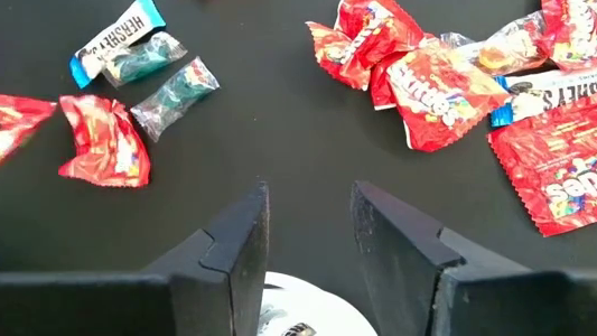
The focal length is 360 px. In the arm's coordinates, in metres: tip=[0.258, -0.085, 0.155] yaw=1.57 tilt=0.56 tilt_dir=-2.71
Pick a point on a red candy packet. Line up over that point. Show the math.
Red candy packet: at (110, 162)
Where the gripper would land: (351, 190)
Error right in the picture ~ -0.193 m
Error up in the picture ~ 0.021 m
Picture right, in the arm's axes = (cos(yaw), sin(yaw)) = (cos(1.57), sin(1.57)) = (0.001, 1.000)
Picture up, in the arm's axes = (-sin(yaw), cos(yaw)) = (-1.000, 0.001)
Move = error right * picture right + error up * picture up = -0.193 * (0.001, 1.000) + 0.021 * (-1.000, 0.001) = (-0.021, -0.193) m
Target = tip + move = (0.258, -0.085) + (-0.021, -0.193) = (0.237, -0.278) m
Distance to move = sqrt((-0.021)**2 + (-0.193)**2) = 0.194 m
Lined up before moving (within 0.02 m)? 0.194 >= 0.02, so no
